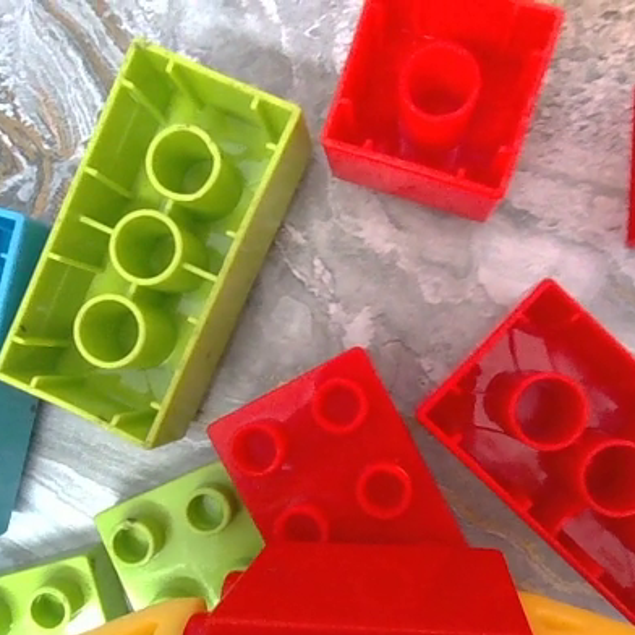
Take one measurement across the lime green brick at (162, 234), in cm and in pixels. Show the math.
Real size ≈ 6.3 cm
Edges: (86, 416), (229, 78)
Size in pixels = √((229 - 86)² + (416 - 78)²) = 367 px
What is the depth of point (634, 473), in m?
0.104
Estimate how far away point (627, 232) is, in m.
0.123
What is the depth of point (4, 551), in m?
0.136
